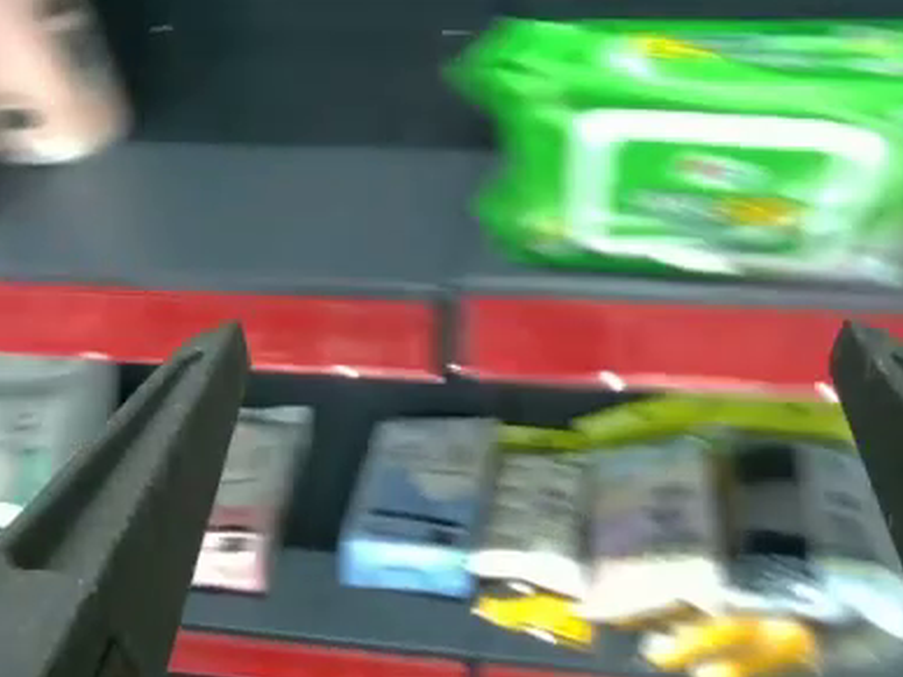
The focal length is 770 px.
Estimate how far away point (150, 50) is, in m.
0.574
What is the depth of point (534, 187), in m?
0.334
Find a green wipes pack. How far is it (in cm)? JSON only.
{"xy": [729, 150], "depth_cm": 30.3}
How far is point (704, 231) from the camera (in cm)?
33.0
